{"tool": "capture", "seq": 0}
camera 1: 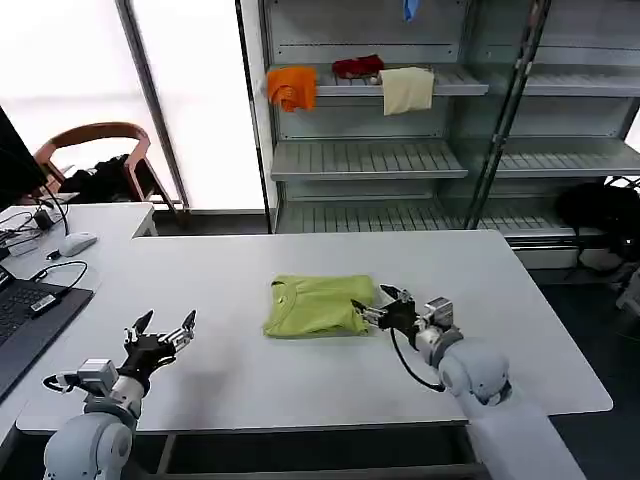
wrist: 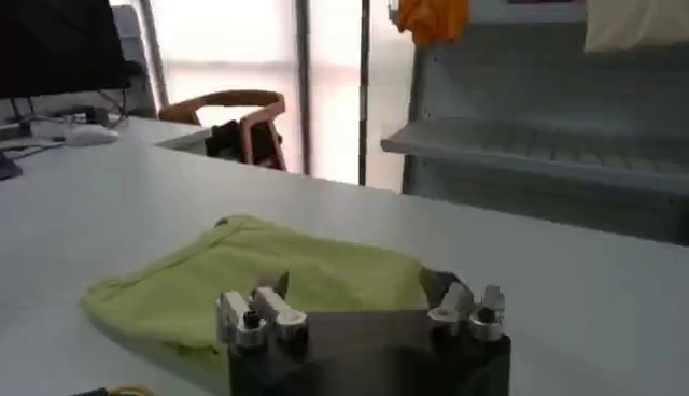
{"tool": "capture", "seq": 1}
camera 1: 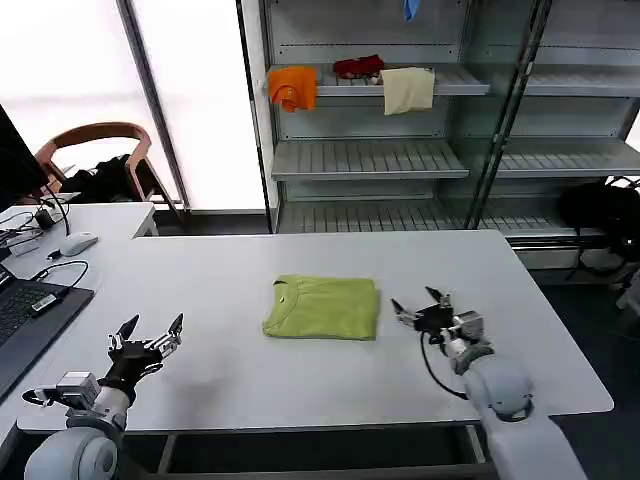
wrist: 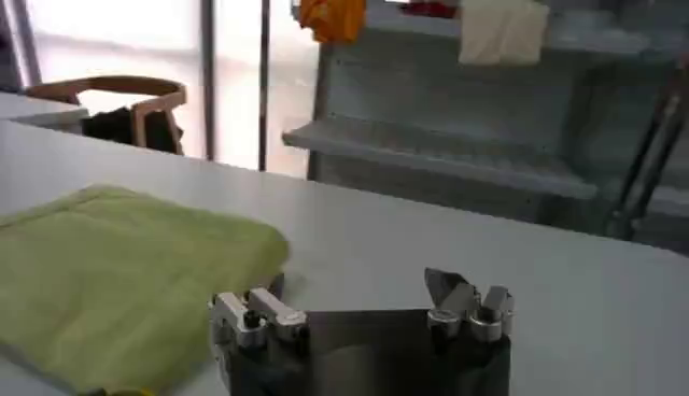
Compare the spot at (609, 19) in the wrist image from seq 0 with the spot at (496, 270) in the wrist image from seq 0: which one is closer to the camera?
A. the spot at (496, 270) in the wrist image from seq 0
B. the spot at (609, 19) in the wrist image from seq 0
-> A. the spot at (496, 270) in the wrist image from seq 0
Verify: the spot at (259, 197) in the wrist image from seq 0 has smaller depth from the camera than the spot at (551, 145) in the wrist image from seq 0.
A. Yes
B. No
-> A. Yes
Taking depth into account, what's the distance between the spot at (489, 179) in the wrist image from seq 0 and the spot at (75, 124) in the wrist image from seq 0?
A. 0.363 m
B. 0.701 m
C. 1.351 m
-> C. 1.351 m
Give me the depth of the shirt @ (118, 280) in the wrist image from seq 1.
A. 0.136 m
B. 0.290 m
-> B. 0.290 m
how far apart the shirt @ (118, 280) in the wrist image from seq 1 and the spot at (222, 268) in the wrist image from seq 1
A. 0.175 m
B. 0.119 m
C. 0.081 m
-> C. 0.081 m
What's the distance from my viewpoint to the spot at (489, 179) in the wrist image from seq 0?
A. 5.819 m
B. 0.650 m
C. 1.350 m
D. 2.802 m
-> C. 1.350 m
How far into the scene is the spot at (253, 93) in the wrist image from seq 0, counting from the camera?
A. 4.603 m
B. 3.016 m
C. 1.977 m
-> C. 1.977 m
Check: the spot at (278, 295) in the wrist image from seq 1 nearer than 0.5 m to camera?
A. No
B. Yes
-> B. Yes
